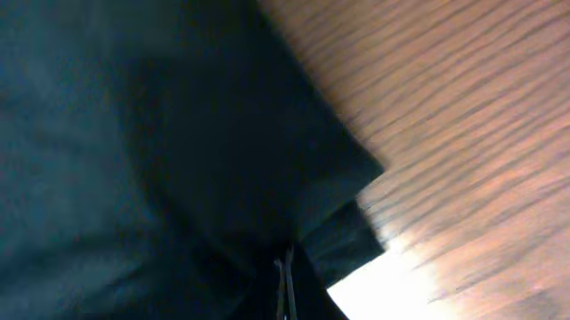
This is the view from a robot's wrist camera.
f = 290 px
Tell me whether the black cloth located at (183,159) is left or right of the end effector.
left
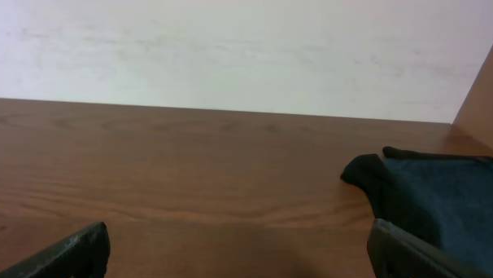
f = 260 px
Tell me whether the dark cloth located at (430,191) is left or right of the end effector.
right
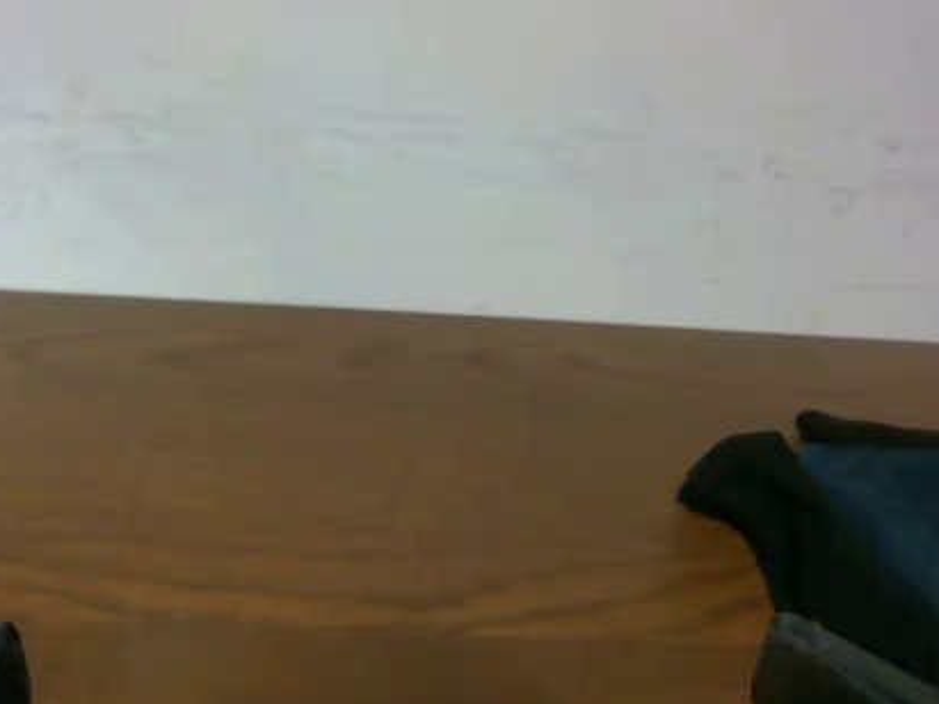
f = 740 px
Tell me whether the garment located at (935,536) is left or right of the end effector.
right
